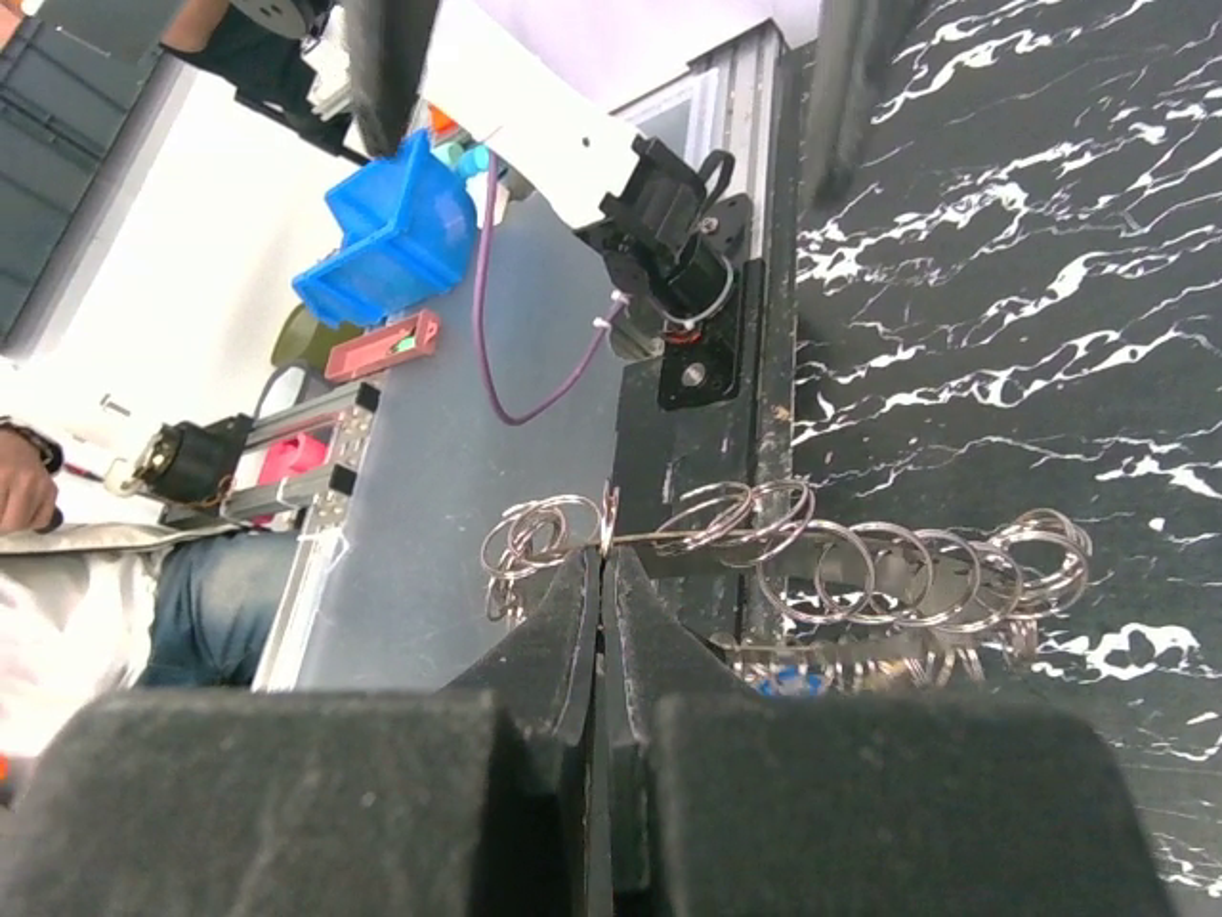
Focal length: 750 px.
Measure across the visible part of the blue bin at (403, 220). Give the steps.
Real size ~ 25.5 cm
Opposite edges: (299, 299), (466, 188)
Apparent size = sqrt((466 - 299)**2 + (299 - 188)**2) = 201 px
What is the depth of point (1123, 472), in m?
0.380
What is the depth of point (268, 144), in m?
2.429
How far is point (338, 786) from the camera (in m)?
0.031
